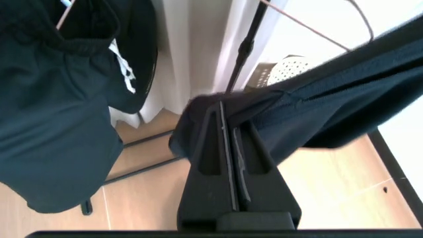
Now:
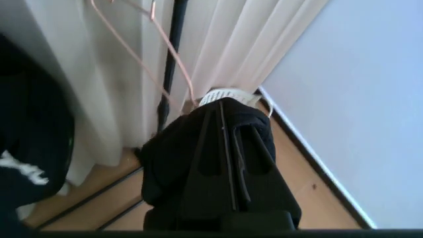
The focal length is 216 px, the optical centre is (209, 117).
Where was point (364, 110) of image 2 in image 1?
out of view
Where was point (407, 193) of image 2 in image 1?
out of view
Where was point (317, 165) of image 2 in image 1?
[395, 167]
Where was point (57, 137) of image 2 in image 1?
[145, 57]
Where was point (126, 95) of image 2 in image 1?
[207, 38]
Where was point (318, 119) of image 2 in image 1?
[415, 113]
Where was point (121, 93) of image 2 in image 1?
[203, 35]
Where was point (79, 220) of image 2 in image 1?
[143, 152]
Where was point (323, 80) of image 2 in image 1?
out of view
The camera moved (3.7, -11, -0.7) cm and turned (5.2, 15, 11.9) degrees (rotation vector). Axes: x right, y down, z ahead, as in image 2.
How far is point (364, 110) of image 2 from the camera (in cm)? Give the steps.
Match in image 1: out of view, so can't triangulate
Depth: about 110.1 cm
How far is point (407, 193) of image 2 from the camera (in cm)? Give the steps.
Match in image 1: out of view, so can't triangulate
Depth: about 112.0 cm
